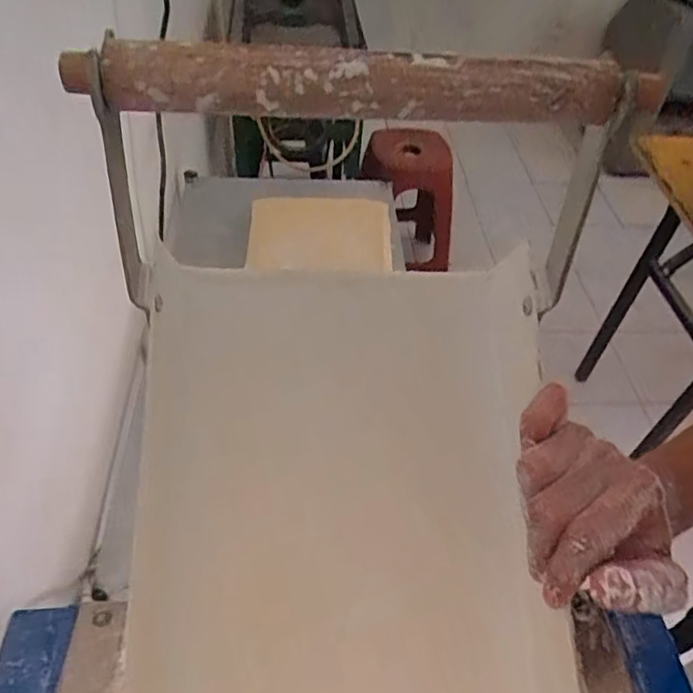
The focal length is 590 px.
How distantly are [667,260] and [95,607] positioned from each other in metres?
1.485

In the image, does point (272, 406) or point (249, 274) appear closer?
point (249, 274)

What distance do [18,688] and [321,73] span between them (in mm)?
321

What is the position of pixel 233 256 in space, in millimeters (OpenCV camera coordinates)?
(-207, -165, 1082)

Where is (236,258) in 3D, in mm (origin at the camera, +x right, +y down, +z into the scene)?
(-208, -165, 1115)

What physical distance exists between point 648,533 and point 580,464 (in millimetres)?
47

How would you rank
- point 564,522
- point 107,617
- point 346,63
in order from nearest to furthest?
point 346,63, point 564,522, point 107,617

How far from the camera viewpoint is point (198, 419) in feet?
1.451

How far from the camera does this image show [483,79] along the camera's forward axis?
0.870 feet

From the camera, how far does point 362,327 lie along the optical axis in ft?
1.500

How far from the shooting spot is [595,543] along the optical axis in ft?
0.893

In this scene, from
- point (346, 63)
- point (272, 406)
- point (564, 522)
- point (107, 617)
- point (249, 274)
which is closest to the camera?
point (346, 63)

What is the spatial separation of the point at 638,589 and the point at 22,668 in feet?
0.972

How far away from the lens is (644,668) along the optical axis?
0.312m

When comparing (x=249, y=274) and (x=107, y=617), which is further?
(x=249, y=274)

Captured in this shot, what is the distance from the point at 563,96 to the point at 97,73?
7.90 inches

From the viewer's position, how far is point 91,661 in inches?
11.70

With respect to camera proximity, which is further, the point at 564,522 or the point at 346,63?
the point at 564,522

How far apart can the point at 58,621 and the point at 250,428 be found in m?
0.188

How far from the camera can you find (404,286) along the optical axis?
0.440 metres

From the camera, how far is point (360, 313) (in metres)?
0.450

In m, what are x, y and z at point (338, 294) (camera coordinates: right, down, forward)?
(-0.006, -0.038, 0.431)

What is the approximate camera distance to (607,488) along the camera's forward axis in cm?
29.3
